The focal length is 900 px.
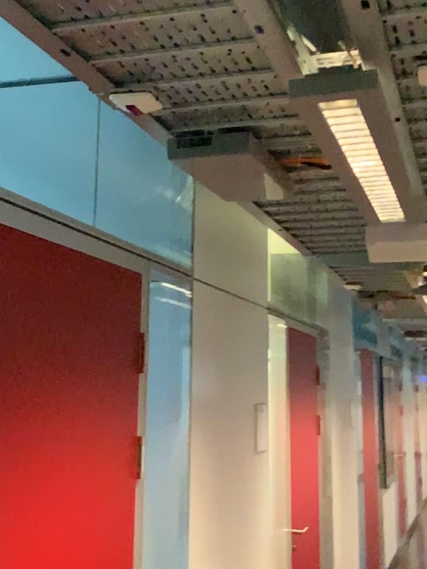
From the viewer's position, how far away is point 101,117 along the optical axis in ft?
11.4

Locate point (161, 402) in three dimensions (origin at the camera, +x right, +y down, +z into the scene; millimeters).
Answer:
(-169, 376, 2977)

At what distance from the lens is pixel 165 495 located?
3.00 metres

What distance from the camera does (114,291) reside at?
2.57 metres

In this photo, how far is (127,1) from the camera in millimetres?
1323

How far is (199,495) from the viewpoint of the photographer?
3.35m

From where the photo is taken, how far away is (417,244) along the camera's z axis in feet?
10.0

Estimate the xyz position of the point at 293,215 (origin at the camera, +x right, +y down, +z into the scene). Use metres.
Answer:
(0.27, -0.24, 3.07)

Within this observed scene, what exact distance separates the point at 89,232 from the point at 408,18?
1.23 metres

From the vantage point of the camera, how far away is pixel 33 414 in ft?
6.71

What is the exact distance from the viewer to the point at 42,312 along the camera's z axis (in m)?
2.10

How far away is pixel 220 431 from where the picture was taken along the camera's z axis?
12.0 feet

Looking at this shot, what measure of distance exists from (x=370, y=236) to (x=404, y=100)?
1.25m

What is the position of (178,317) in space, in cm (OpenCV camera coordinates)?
(-12, 11, 317)
